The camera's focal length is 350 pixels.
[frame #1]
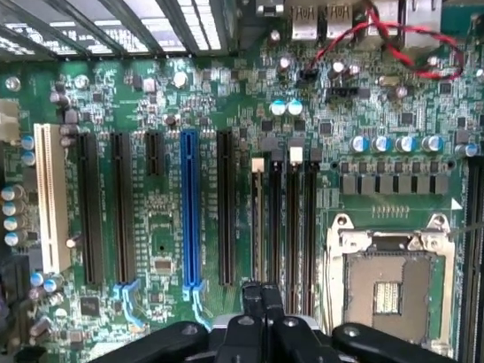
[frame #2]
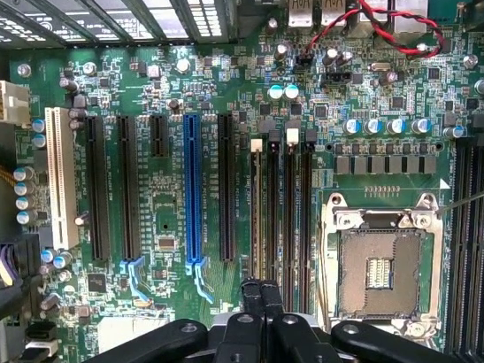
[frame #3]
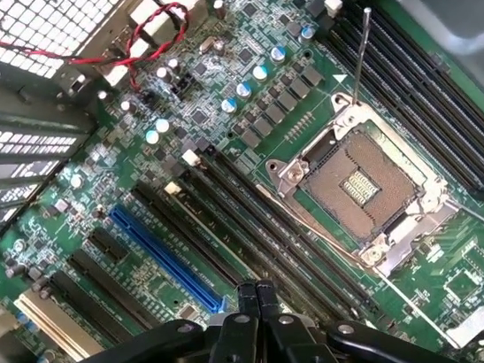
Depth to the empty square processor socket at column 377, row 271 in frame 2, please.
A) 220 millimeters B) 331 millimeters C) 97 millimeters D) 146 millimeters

A)

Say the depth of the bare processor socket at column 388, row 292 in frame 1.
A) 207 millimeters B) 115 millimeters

A)

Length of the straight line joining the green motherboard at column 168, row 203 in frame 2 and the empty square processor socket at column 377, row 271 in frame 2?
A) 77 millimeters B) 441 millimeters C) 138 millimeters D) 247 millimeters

C)

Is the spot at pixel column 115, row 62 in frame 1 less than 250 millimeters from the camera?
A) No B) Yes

B)

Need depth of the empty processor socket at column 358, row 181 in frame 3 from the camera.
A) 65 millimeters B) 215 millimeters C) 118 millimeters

B)

